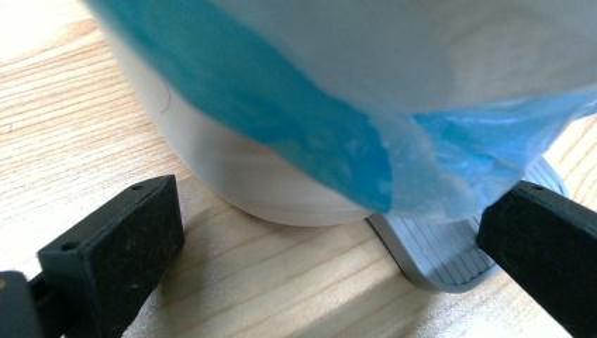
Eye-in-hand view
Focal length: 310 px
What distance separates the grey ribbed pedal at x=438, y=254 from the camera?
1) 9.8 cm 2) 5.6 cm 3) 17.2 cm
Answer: 1
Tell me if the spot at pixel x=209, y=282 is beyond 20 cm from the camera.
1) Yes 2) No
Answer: 2
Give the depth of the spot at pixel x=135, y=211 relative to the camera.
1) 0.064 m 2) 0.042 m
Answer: 1
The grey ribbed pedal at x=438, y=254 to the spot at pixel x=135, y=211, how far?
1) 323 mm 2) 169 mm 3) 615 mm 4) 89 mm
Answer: 4
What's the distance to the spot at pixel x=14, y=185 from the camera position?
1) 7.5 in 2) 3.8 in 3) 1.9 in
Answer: 2
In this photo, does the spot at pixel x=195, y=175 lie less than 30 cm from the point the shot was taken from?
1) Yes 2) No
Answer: 1
